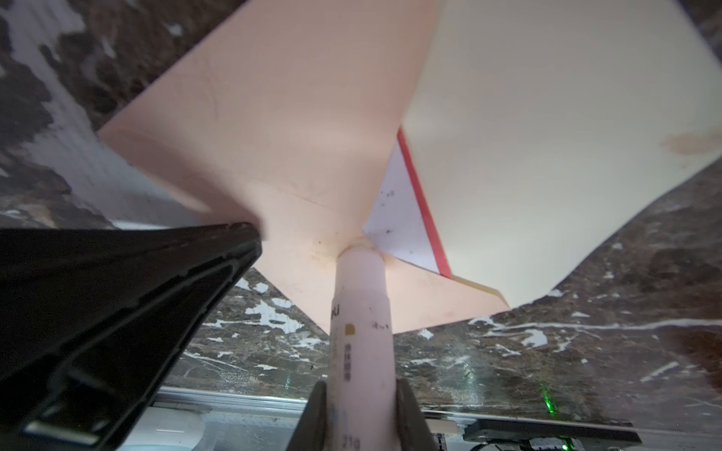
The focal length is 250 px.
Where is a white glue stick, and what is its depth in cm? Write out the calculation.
Location: (361, 323)
Opposite edges: (330, 349), (393, 348)
Apparent size = √((393 − 330)² + (349 − 348)²) = 63 px
Actual size ≈ 2.3 cm
Depth = focal length × actual size ÷ apparent size = 250 × 2.3 ÷ 63 = 9.1 cm
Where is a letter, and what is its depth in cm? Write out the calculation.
Location: (402, 219)
Opposite edges: (364, 224), (426, 203)
Apparent size = √((426 − 364)² + (224 − 203)²) = 65 px
Actual size ≈ 2.6 cm
Depth = focal length × actual size ÷ apparent size = 250 × 2.6 ÷ 65 = 10.0 cm
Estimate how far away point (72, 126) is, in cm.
8.5
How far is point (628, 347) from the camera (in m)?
0.167
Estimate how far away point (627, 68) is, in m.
0.066
